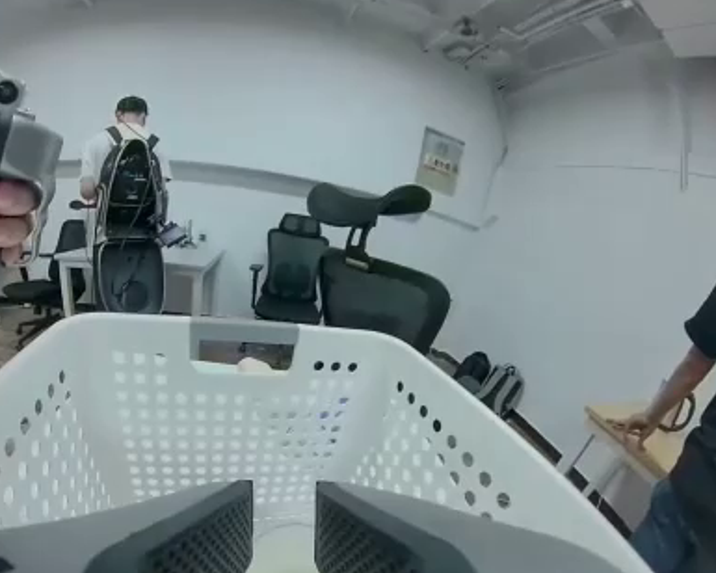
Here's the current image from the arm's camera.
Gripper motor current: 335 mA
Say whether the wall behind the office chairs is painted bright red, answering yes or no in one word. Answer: No
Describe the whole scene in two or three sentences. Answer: A gripper's two dark jaws point toward a large white plastic basket with many holes in its sides. Behind it is a room with pale walls, dark office chairs, a white desk and a framed picture. A person wearing a cap and a backpack stands by the desk with their back to the camera, and another person leans a hand on a wooden-topped table at the right.
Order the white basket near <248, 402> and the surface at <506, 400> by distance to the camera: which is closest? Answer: the white basket near <248, 402>
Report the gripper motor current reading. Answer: The gripper motor current is 335 mA.
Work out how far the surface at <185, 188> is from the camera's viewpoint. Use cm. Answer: 216 centimetres
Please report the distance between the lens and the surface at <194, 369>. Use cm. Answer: 18 centimetres
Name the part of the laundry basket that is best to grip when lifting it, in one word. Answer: Rim
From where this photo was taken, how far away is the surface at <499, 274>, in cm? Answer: 288 centimetres
